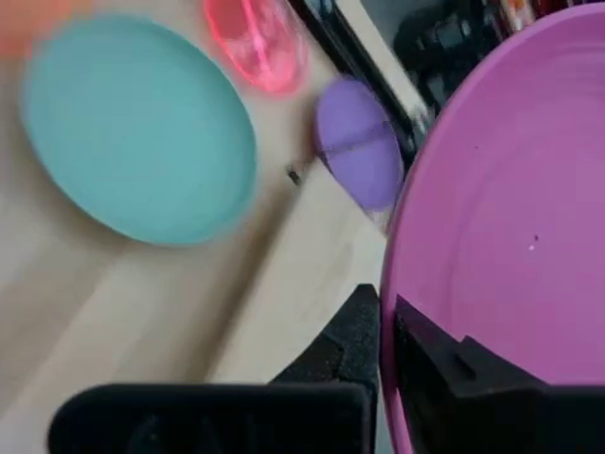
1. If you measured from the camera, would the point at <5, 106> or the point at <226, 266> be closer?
point at <5, 106>
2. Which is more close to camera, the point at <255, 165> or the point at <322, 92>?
point at <255, 165>
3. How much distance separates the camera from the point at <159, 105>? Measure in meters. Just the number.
0.376
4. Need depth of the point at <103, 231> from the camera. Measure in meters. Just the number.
0.327
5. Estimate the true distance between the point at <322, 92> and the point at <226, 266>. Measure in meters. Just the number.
0.276
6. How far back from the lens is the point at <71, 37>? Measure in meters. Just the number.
0.309
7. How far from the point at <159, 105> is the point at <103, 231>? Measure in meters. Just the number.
0.125
